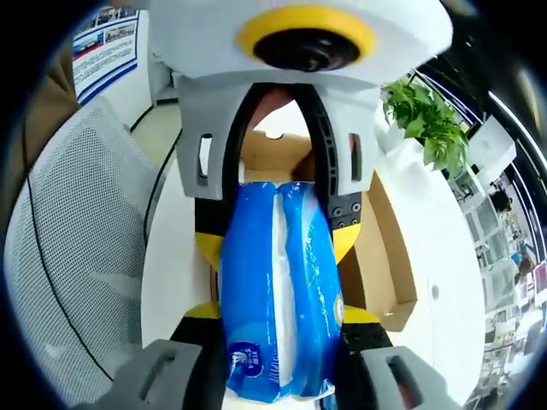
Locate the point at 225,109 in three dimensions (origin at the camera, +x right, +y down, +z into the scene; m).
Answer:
(-0.025, -0.049, 0.066)

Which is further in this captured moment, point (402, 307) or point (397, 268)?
point (397, 268)

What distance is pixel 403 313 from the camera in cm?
18.4

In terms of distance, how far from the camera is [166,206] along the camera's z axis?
9.88 inches

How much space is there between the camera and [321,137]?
7.9cm

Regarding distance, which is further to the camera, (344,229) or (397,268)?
(397,268)

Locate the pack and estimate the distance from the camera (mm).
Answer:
(278, 290), 74 mm

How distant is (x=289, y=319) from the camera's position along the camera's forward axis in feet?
0.228

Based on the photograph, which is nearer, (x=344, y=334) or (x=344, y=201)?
(x=344, y=334)

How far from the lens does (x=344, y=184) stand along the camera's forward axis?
9.0 cm

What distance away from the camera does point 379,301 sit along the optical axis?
0.672ft

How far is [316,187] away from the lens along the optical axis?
0.102 meters

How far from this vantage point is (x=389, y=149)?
0.506 meters

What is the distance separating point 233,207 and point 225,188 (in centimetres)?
1.3

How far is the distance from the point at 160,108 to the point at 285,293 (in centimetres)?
255.6

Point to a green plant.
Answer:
(427, 119)

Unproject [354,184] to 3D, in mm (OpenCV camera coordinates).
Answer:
(39, -19, 90)

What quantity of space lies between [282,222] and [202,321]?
65mm

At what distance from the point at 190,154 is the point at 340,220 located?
90 millimetres
